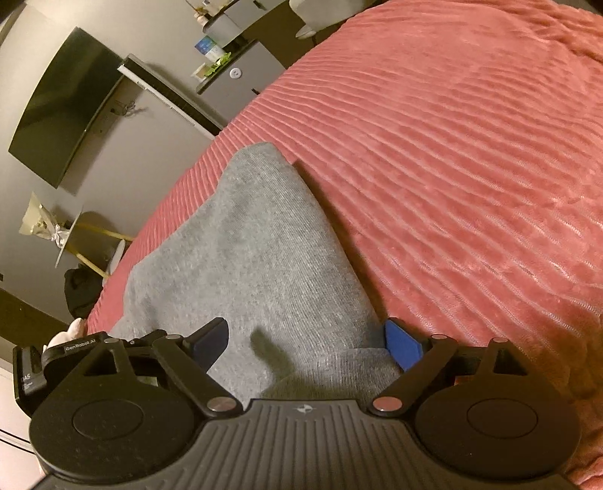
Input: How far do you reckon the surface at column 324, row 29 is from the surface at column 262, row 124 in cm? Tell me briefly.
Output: roughly 111.8 centimetres
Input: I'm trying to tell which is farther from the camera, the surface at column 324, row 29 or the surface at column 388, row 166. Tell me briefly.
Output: The surface at column 324, row 29.
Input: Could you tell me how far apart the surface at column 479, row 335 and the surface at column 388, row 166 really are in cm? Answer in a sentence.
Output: It's about 14.0 centimetres.
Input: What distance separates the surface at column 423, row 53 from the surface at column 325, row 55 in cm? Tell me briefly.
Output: About 20.6 centimetres, straight-line.
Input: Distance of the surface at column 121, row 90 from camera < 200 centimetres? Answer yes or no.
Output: Yes
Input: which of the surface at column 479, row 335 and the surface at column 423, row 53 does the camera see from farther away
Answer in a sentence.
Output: The surface at column 423, row 53 is more distant.
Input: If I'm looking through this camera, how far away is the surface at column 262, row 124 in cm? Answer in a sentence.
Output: The depth is 38.5 centimetres.
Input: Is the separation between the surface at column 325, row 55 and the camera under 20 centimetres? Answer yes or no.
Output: No
